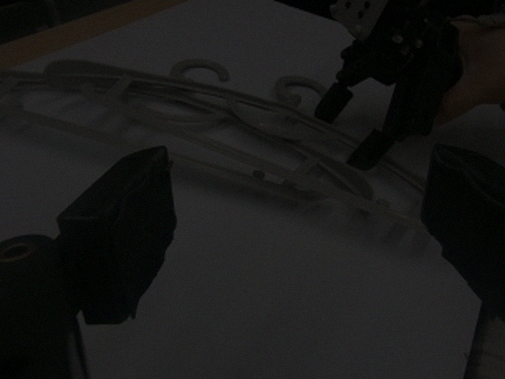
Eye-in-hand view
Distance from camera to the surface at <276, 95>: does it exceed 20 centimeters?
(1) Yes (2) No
(1)
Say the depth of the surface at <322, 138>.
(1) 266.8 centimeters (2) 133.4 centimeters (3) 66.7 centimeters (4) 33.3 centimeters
(4)
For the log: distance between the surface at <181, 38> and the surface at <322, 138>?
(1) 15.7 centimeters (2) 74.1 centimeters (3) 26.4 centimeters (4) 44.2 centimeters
(3)
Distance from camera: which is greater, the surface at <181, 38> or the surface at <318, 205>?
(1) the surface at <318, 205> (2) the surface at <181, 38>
(2)
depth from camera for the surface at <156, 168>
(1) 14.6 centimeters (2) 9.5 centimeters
(2)
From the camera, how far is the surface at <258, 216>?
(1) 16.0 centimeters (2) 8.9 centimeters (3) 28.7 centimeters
(3)
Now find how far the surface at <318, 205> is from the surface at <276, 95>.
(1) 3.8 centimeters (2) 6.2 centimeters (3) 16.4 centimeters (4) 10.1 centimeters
(3)
